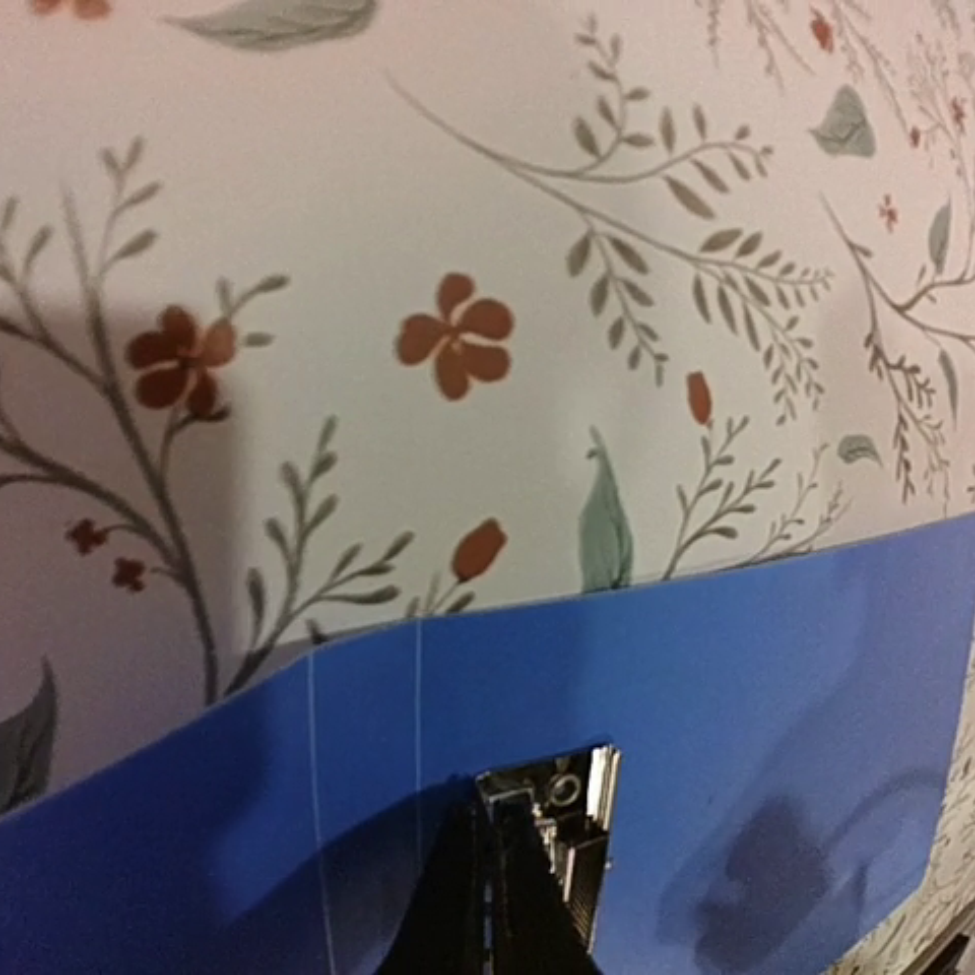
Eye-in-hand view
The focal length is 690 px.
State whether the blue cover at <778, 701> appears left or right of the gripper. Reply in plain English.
My answer: right.
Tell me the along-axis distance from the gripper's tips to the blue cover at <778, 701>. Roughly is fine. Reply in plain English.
About 2 inches along the axis.
